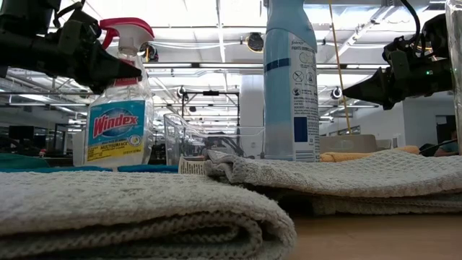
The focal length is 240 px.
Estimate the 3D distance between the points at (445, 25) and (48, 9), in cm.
67.2
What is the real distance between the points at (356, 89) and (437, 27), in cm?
16.3
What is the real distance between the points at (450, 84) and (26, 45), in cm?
68.7
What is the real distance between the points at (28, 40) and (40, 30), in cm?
4.8
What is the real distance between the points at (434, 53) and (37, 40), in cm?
67.7
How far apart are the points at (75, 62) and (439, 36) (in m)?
0.592
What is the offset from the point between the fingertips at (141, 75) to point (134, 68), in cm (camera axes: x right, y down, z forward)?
-0.4, -0.8, -1.9
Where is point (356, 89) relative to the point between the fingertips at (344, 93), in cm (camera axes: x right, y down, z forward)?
1.5, -0.4, -2.0
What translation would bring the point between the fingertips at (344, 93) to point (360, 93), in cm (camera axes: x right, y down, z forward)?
1.9, 0.4, -2.5
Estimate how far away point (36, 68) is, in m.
0.370
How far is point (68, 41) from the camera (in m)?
0.311
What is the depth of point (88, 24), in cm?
38.4
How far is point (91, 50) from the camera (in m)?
0.362
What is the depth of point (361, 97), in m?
0.474
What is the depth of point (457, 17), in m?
0.403
